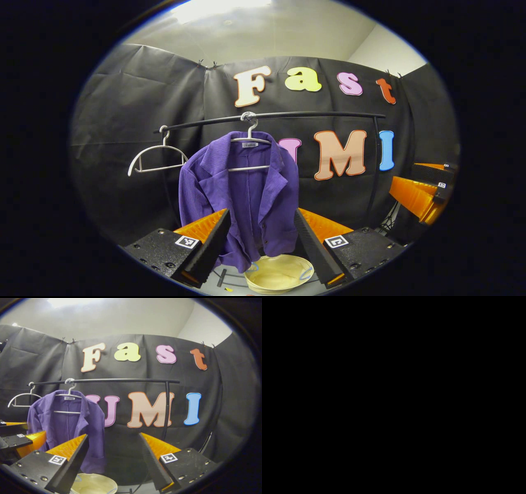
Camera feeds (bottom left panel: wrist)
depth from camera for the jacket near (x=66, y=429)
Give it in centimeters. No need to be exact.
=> Looks like 38 cm.
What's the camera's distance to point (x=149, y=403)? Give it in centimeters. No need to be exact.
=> It's roughly 70 cm from the lens.
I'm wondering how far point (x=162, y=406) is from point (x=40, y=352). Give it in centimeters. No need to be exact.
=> 123 cm or so.
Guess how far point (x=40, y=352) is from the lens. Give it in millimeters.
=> The depth is 510 mm.
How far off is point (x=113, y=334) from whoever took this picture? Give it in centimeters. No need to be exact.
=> I'd say 89 cm.
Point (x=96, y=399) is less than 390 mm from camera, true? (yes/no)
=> no
